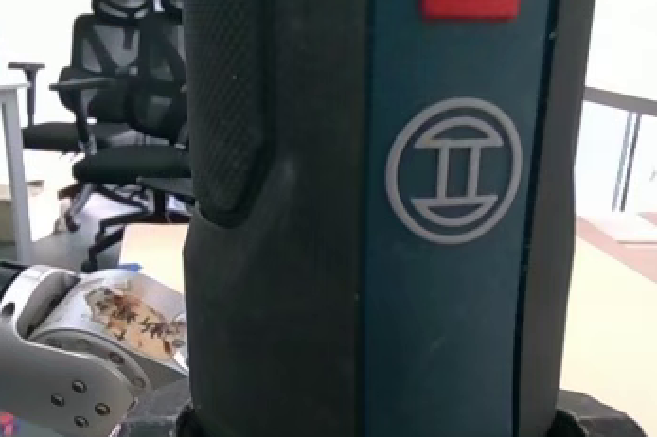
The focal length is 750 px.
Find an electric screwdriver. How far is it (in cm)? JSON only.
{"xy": [390, 19], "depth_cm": 5.6}
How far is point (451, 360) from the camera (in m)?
0.06
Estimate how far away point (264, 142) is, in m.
0.06
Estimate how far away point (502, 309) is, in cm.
6.4
